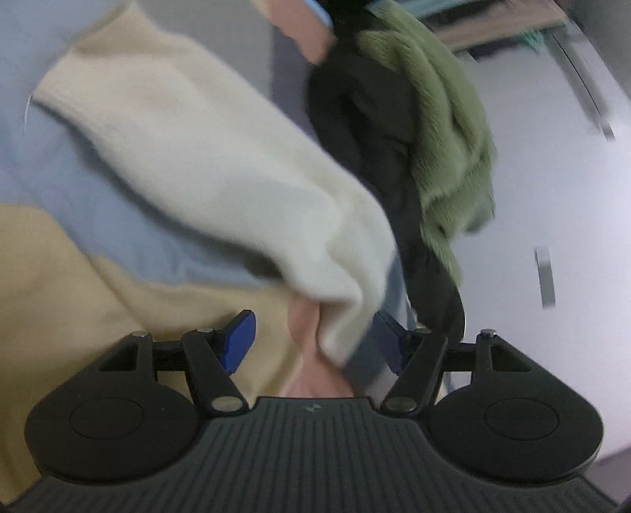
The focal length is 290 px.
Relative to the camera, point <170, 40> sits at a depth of 5.3 inches.
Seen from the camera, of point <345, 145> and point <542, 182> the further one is point <542, 182>.
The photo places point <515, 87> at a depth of 56.7 inches.
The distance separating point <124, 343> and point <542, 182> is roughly 78.9 inches.
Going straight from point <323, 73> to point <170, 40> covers 9.4 inches.
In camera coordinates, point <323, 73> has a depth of 13.0 inches.
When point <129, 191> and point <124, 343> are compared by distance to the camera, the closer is point <124, 343>.
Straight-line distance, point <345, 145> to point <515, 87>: 78.1 inches.
